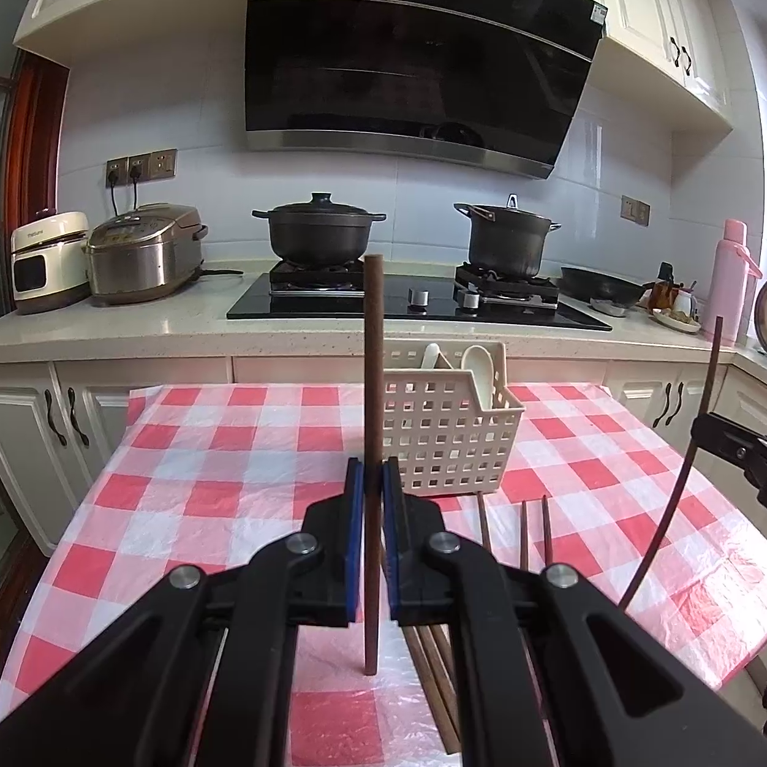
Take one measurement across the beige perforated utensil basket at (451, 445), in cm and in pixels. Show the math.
Actual span: about 16.0 cm
Edges: (452, 493), (454, 340)
Span in the image = sqrt((454 - 452)^2 + (493 - 340)^2) = 153 px
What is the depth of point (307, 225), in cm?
70.6
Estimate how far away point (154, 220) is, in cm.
67.2
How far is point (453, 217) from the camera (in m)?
1.088
